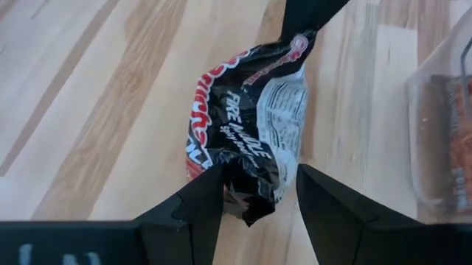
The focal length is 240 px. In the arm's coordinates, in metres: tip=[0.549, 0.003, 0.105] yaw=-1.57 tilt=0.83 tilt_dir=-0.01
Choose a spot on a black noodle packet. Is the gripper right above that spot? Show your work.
Black noodle packet: pixel (246, 124)
Spot straight below the gripper: (258, 182)
Error right in the picture ≈ -0.006 m
Error up in the picture ≈ 0.035 m
Picture right, in the arm's axes = (cos(yaw), sin(yaw)) = (cos(-1.57), sin(-1.57)) = (0.001, -1.000)
Picture up, in the arm's axes = (-sin(yaw), cos(yaw)) = (1.000, 0.001)
Move = error right × picture right + error up × picture up = -0.006 × (0.001, -1.000) + 0.035 × (1.000, 0.001) = (0.035, 0.006) m
New position = tip + move = (0.549, 0.003) + (0.035, 0.006) = (0.584, 0.009) m
Distance to move = √(0.035² + 0.006²) = 0.036 m
Lined up (within 0.02 m)? 0.036 ≥ 0.02, so no
